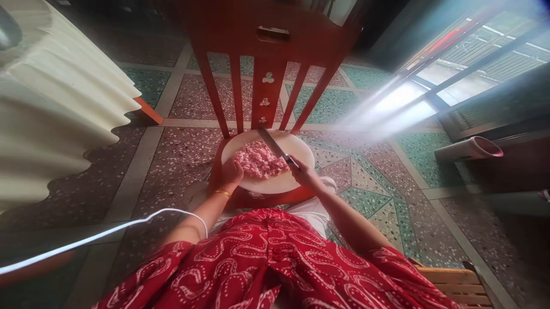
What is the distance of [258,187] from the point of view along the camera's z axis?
48.0cm

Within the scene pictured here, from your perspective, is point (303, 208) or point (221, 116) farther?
point (303, 208)

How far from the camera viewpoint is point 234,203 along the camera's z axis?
0.87m

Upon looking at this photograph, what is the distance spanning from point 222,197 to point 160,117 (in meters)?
1.10

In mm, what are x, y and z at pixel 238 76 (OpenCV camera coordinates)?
(-112, -306, 411)

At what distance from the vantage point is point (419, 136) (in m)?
1.73

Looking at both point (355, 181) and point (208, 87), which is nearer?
point (208, 87)

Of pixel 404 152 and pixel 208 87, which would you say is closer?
pixel 208 87

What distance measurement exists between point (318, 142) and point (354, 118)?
31.21 inches

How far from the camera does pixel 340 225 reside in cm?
30.2

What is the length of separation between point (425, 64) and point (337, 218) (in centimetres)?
402.3

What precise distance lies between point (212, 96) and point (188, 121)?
871 millimetres

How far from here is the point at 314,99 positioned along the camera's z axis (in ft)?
1.64

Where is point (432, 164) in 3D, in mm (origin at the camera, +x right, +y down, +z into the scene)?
(1738, 176, 1498)

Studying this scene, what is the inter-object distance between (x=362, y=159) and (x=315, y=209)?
999 millimetres

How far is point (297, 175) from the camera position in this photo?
0.36m

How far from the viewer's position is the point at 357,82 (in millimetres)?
1995

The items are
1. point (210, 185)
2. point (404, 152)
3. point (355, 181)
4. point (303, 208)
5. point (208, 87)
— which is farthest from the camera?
point (404, 152)

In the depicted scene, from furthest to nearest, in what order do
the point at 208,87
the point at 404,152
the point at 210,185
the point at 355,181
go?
the point at 404,152, the point at 355,181, the point at 210,185, the point at 208,87

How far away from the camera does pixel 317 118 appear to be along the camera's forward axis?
4.666ft

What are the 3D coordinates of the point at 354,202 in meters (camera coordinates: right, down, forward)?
(0.586, 0.485, 1.005)

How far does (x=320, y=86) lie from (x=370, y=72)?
2.73 m

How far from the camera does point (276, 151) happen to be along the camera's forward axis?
427 mm
